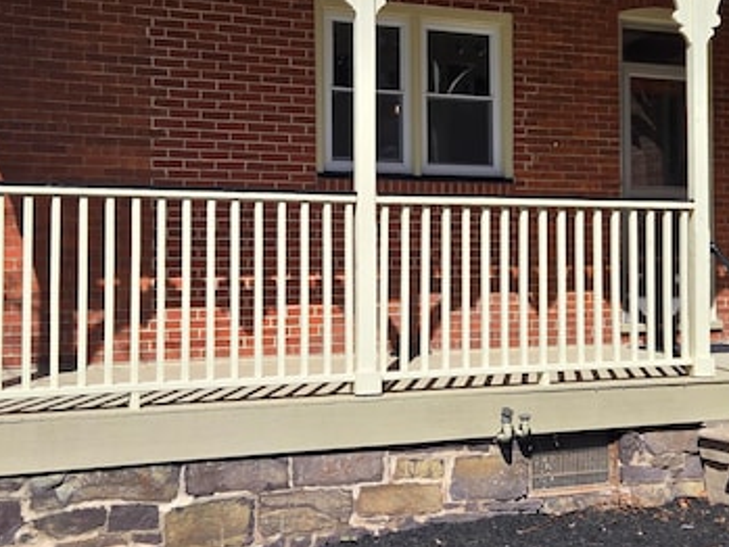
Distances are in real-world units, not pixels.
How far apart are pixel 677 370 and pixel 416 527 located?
2.01 metres

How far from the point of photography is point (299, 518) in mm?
5281

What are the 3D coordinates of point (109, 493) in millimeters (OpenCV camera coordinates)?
(-1270, 1099, 4985)

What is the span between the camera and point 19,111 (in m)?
6.63

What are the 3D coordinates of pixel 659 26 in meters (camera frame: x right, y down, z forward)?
(2.62, -2.20, 8.36)

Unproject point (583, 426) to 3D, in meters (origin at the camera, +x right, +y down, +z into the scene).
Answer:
(1.30, 0.91, 5.69)

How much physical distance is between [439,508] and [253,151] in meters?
3.00

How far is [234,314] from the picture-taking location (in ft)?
15.5

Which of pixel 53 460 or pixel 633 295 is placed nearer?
pixel 53 460

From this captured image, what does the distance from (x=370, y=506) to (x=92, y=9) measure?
12.8 ft

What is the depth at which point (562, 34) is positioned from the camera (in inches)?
311

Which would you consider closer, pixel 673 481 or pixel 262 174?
pixel 673 481

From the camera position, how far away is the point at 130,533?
5.01m

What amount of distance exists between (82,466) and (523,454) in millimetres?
2461

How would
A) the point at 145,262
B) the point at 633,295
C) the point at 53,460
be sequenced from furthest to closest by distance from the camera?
the point at 145,262, the point at 633,295, the point at 53,460

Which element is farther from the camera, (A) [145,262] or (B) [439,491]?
(A) [145,262]

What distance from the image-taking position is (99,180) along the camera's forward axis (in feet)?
22.3

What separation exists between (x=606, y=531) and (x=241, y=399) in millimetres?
2185

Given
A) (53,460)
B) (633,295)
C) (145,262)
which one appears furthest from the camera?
(145,262)

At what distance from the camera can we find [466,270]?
5769mm

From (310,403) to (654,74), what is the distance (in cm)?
498

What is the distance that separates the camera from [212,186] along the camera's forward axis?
704 cm

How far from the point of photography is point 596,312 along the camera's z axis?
589 centimetres
